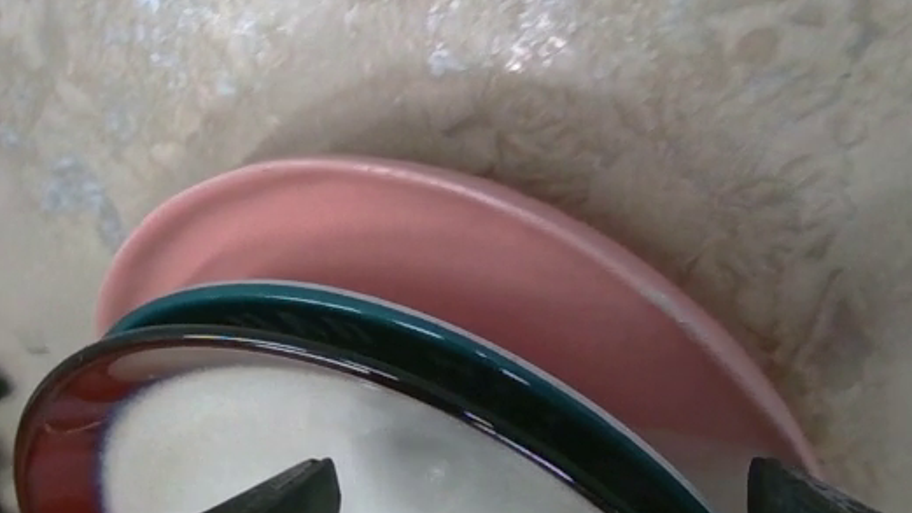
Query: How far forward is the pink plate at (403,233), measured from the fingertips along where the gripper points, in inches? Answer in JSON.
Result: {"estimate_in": 1.7}
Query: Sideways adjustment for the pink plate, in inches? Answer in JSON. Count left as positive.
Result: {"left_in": 1.1}
